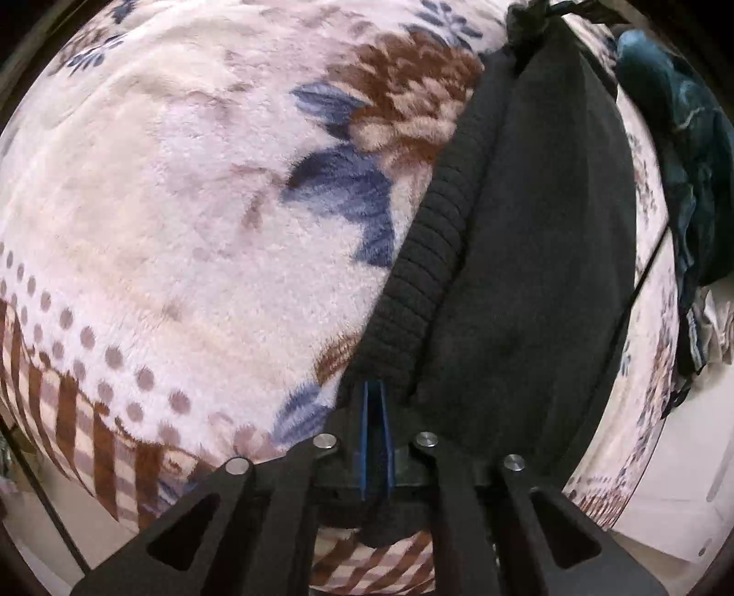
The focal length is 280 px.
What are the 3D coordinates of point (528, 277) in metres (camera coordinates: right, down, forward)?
(0.086, -0.018, 0.135)

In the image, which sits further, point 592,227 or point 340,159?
point 592,227

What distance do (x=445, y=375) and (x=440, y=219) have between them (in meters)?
0.07

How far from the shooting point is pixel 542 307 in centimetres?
13.7

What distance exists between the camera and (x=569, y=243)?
14.7cm

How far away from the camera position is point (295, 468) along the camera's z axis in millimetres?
63

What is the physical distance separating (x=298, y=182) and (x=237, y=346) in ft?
0.24

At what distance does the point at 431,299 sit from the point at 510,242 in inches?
2.38

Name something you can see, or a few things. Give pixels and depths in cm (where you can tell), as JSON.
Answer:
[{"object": "plush floral blanket", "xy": [184, 220], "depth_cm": 9.1}, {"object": "black knit garment", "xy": [528, 239], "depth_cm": 13.7}, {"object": "dark teal cloth", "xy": [688, 161]}]

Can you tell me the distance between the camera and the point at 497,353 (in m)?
0.13

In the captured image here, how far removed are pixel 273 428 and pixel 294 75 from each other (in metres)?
0.17

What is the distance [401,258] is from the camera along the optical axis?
0.12 m

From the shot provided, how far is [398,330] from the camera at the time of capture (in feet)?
0.37

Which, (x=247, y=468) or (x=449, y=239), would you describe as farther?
(x=449, y=239)

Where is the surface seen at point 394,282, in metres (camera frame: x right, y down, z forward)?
(0.010, -0.011, 0.114)

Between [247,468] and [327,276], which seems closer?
[247,468]

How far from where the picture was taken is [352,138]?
11.2 cm

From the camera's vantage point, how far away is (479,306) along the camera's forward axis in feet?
0.42
